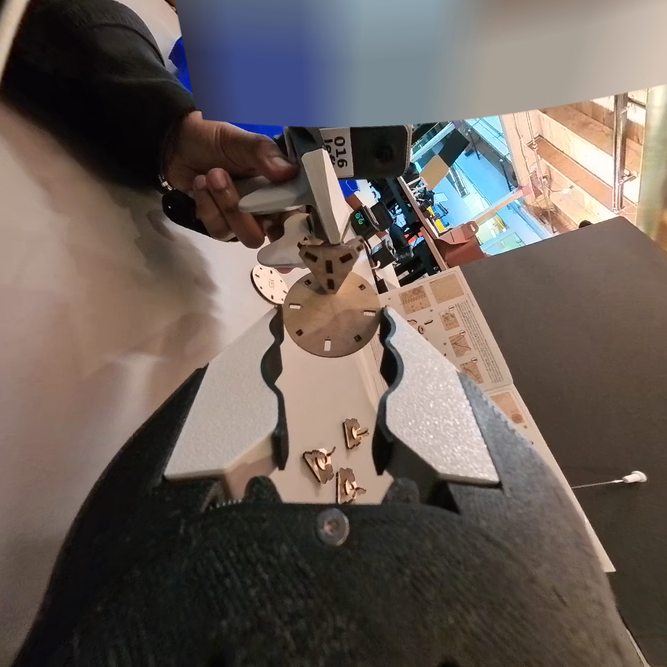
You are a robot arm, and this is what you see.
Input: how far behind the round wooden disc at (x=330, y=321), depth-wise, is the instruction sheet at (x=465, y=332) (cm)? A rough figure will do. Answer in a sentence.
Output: The instruction sheet at (x=465, y=332) sits deeper in the scene than the round wooden disc at (x=330, y=321), by 22 cm.
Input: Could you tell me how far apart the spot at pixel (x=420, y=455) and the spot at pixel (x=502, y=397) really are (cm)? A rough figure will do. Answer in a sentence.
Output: The spot at pixel (x=502, y=397) lies at a distance from the spot at pixel (x=420, y=455) of about 33 cm.
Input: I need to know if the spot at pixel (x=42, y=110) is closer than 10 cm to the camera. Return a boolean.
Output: false
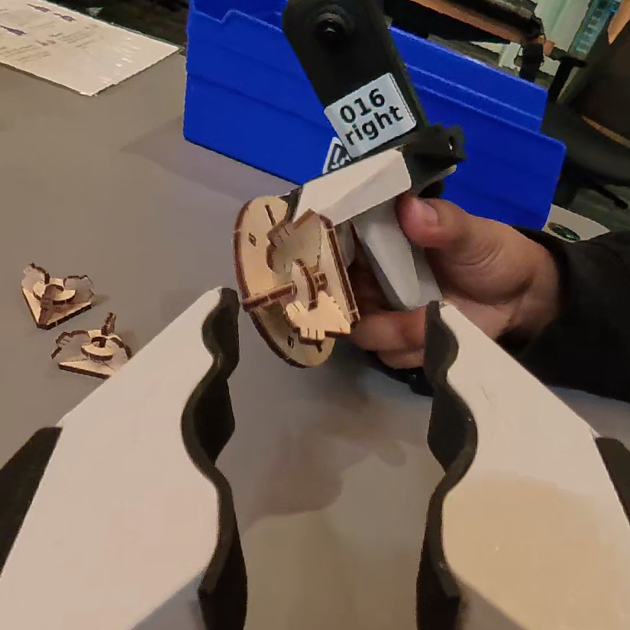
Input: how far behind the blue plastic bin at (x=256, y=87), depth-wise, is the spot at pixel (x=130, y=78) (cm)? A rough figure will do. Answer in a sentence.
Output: The spot at pixel (x=130, y=78) sits deeper in the scene than the blue plastic bin at (x=256, y=87), by 12 cm.
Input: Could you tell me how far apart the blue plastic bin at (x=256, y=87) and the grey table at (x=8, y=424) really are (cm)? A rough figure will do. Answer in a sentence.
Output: The grey table at (x=8, y=424) lies at a distance from the blue plastic bin at (x=256, y=87) of about 31 cm.
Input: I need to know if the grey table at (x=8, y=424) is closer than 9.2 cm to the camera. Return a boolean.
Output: false
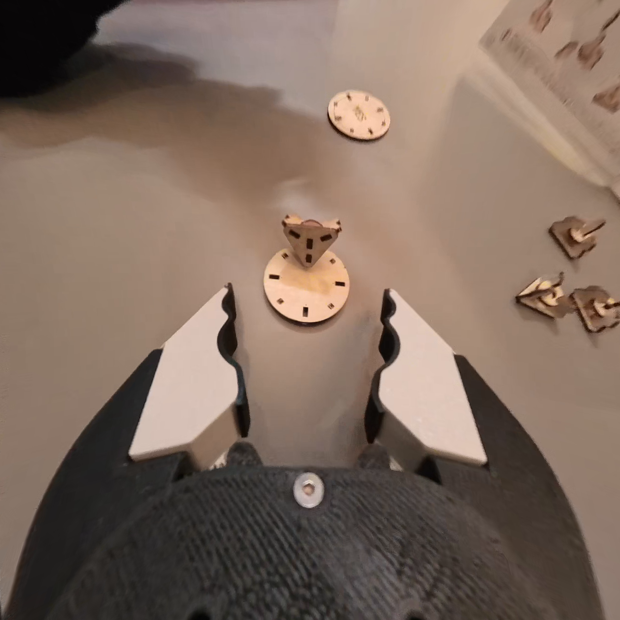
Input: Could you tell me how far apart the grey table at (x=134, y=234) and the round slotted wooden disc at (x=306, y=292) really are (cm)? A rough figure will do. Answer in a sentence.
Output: The round slotted wooden disc at (x=306, y=292) lies at a distance from the grey table at (x=134, y=234) of about 11 cm.
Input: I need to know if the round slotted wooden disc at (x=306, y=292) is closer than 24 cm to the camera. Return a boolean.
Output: true
